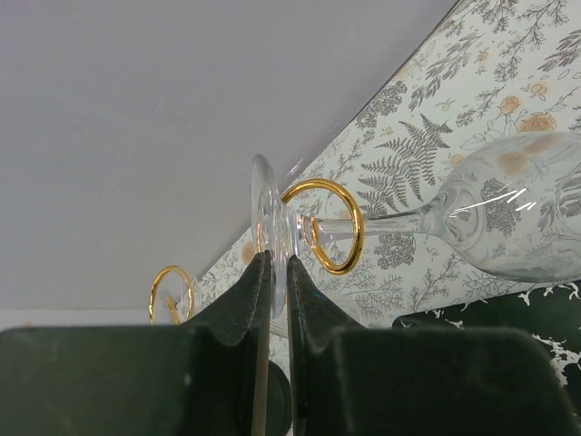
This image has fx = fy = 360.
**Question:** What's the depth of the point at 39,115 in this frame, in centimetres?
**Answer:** It's about 36.0 cm away.

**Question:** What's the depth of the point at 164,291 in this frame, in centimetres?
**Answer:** It's about 68.8 cm away.

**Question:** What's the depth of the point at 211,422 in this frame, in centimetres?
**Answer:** It's about 4.7 cm away.

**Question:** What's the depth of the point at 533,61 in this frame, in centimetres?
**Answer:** It's about 36.0 cm away.

